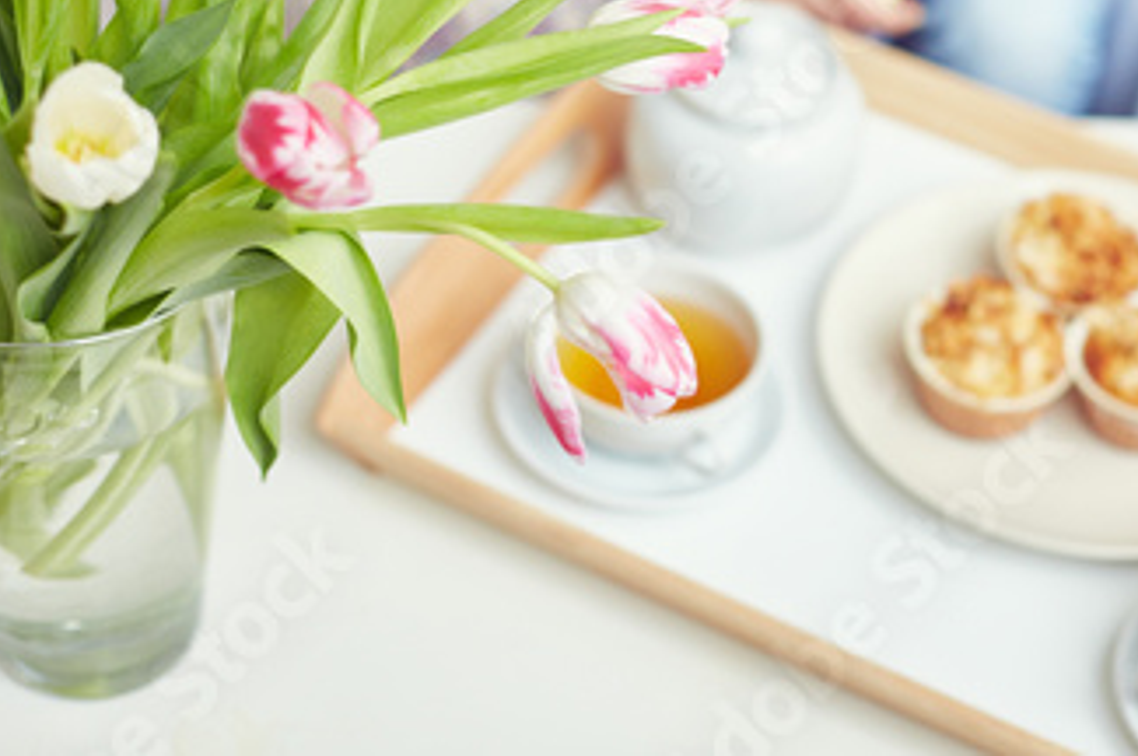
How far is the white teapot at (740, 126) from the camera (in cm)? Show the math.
Endpoints: (746, 1), (746, 253)
Real span ≈ 15.1 cm
Span in pixels = 253 − 1 = 252 px
Focal length ≈ 1960 px
Depth = focal length × real span / span in pixels = 1960 × 15.1 / 252 = 117.4 cm
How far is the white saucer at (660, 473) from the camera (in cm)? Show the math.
Endpoints: (491, 412), (782, 423)
Real span ≈ 15.9 cm
Span in pixels = √((782 − 491)² + (423 − 412)²) = 291 px
Depth = focal length × real span / span in pixels = 1960 × 15.9 / 291 = 107.1 cm
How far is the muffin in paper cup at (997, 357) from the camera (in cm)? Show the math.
Endpoints: (905, 359), (1066, 359)
Real span ≈ 9.2 cm
Span in pixels = 1066 − 905 = 161 px
Depth = focal length × real span / span in pixels = 1960 × 9.2 / 161 = 112.0 cm
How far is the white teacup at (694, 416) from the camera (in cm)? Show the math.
Endpoints: (560, 353), (764, 353)
Real span ≈ 11.1 cm
Span in pixels = 764 − 560 = 204 px
Depth = focal length × real span / span in pixels = 1960 × 11.1 / 204 = 106.6 cm
